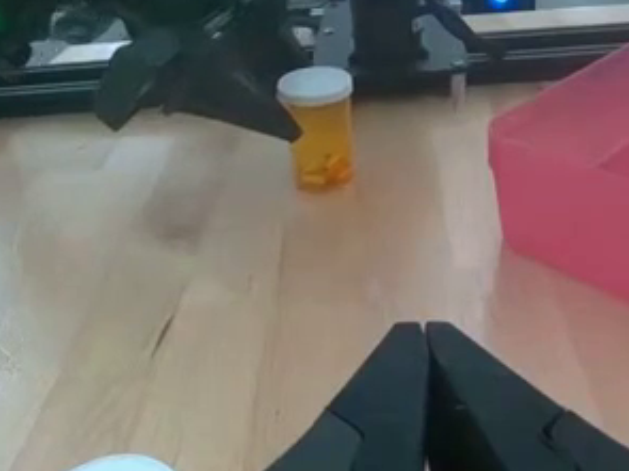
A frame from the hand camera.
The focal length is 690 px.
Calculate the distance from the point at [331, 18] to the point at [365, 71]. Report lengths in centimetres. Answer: 10.9 cm
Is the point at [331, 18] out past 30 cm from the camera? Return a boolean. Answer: true
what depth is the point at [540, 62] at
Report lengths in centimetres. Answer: 57.4 cm
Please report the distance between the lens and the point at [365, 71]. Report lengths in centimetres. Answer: 56.3 cm
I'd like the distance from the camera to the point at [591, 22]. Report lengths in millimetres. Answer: 628 mm
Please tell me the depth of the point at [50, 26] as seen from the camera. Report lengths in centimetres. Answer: 40.8 cm
